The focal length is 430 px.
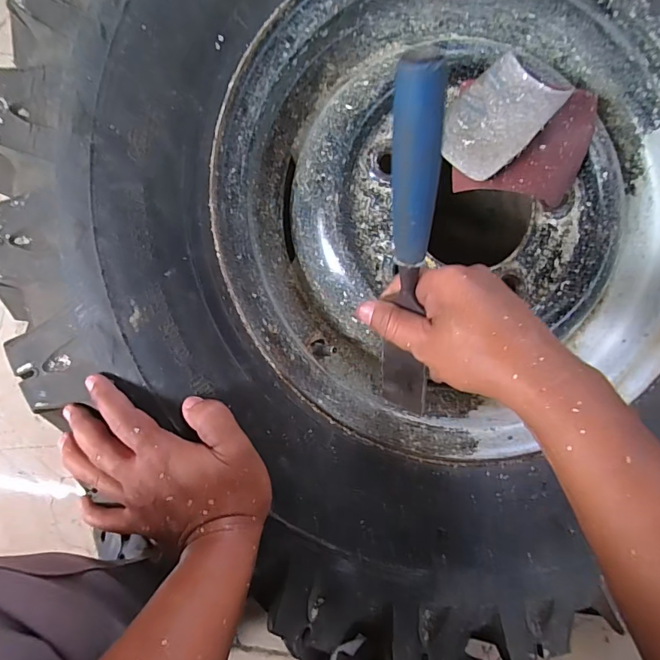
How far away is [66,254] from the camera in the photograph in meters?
0.31

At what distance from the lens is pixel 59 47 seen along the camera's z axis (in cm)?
30.8

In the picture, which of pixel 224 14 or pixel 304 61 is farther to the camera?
pixel 304 61

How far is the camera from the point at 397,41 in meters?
0.41

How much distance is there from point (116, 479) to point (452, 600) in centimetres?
27.4

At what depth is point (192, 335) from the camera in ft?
1.05

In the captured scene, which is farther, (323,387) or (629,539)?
(323,387)

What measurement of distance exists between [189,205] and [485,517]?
1.117 ft

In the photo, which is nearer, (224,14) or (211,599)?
(211,599)

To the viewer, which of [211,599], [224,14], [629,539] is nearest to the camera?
[629,539]

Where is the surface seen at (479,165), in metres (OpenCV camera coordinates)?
(0.127, -0.139, 0.364)

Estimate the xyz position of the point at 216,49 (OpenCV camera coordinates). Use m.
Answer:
(-0.087, -0.215, 0.330)

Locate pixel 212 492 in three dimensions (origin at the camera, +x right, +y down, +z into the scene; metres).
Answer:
(-0.076, 0.106, 0.278)

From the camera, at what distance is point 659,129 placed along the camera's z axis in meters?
0.40

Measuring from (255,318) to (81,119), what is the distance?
186mm

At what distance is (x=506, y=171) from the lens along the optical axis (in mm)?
363

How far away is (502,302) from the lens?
0.25m

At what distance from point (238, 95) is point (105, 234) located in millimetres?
155

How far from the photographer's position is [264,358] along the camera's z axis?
1.135ft

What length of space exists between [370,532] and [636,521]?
7.24 inches

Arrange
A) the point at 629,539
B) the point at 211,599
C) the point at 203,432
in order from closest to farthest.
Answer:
the point at 629,539 < the point at 211,599 < the point at 203,432

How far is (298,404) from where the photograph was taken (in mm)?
346

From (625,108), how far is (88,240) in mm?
493
